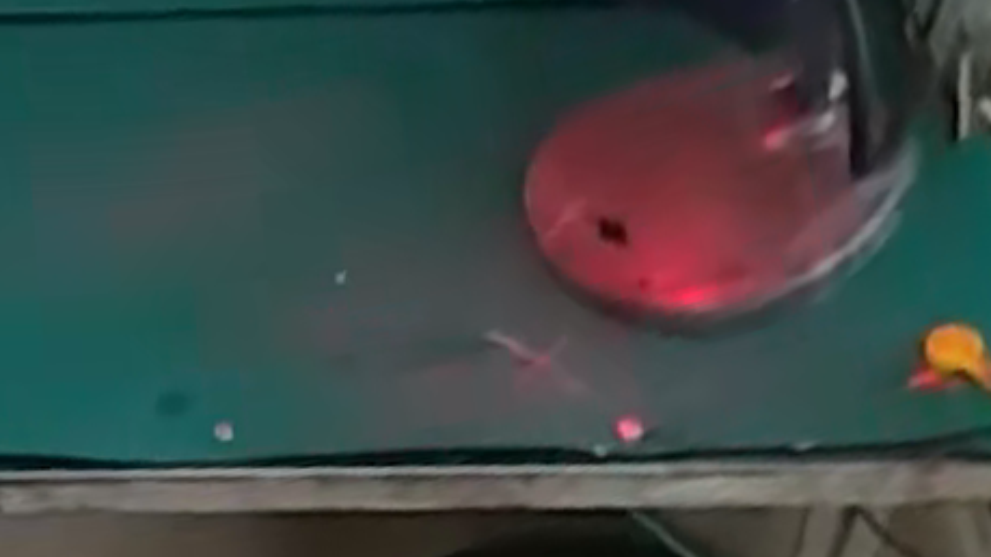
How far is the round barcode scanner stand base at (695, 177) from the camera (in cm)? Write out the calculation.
Edge pixels: (545, 261), (914, 147)
Actual size ≈ 13.3 cm
Size in pixels = √((914 - 545)² + (261 - 147)²) = 386 px
Focal length ≈ 1590 px
Distance = focal length · actual size / size in pixels = 1590 · 13.3 / 386 = 54.8 cm
